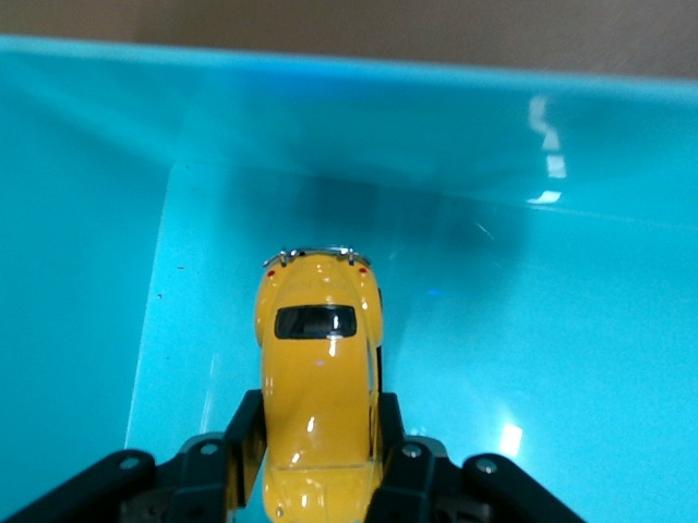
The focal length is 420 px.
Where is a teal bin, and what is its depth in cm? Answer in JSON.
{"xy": [519, 207], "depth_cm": 18.9}
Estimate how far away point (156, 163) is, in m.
0.220
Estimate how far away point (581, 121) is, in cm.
11.6
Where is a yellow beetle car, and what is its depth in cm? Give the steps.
Pixel: (319, 315)
Edges: (262, 385), (380, 385)
Span in pixels = 380 - 262 = 118 px
Actual span ≈ 4.0 cm
Depth = focal length · actual span / span in pixels = 420 · 4.0 / 118 = 14.2 cm
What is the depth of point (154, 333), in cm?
22.5
